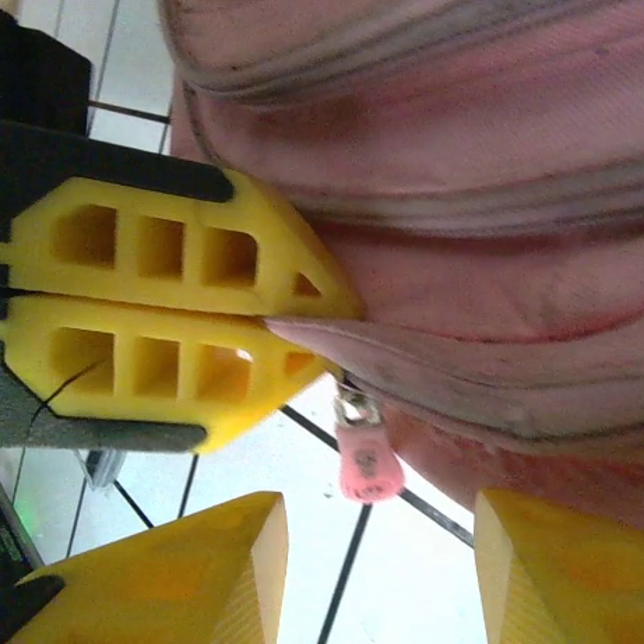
Along the tool axis, the pink bag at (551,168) sits beyond the tool tip by 25mm.
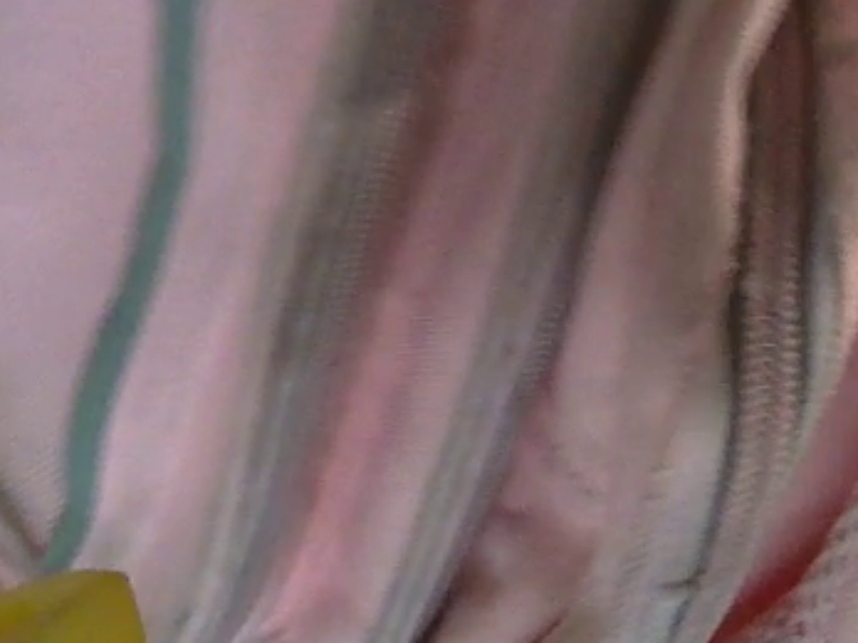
Along the tool axis, the bag at (468,166) sits beyond the tool tip by 65mm.
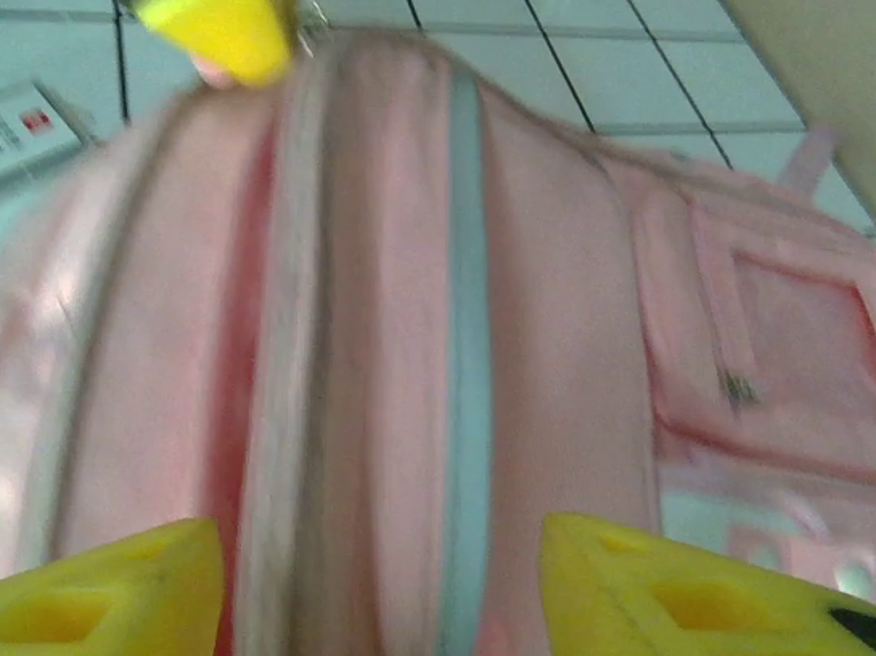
Along the tool axis, the bag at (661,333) sits beyond the tool tip by 142mm.
